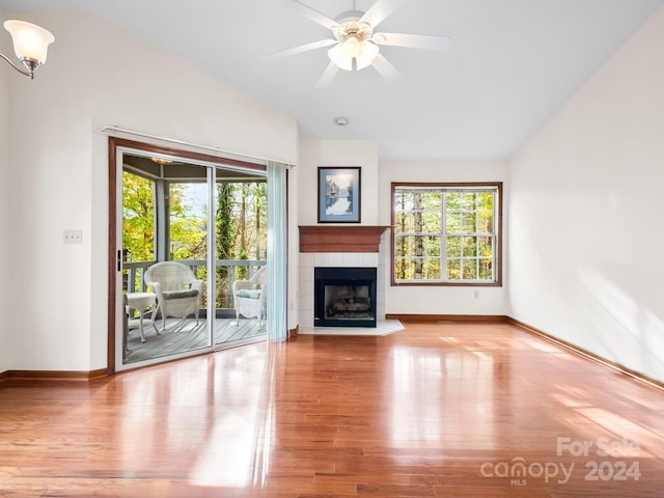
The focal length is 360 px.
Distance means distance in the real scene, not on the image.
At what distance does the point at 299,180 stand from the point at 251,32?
2177 millimetres

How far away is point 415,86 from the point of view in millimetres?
3951

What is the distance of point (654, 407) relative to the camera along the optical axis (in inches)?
103

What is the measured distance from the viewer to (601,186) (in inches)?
142

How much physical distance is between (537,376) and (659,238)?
4.99ft

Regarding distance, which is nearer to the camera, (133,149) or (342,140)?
(133,149)

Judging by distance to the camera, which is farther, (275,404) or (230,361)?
(230,361)

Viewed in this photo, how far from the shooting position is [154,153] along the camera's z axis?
3.46 m

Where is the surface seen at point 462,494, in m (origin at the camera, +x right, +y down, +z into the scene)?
(0.60, 1.13, 1.65)

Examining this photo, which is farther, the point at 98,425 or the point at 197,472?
the point at 98,425

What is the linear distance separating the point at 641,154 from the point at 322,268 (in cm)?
364

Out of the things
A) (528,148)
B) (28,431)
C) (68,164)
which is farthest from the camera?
(528,148)

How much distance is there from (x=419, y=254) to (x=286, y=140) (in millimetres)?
2850

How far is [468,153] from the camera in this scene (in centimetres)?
549

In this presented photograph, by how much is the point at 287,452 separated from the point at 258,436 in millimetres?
260

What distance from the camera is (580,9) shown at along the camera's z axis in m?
2.92

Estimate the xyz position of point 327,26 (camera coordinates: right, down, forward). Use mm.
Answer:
(-31, -1469, 2363)

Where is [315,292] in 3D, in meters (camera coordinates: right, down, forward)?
(-0.23, 0.62, 5.13)

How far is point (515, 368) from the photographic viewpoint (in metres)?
3.43

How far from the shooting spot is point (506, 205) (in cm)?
571

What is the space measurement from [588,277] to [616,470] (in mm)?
2465

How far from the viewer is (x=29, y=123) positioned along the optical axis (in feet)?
9.93

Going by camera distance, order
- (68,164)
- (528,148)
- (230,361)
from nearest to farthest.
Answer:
(68,164), (230,361), (528,148)
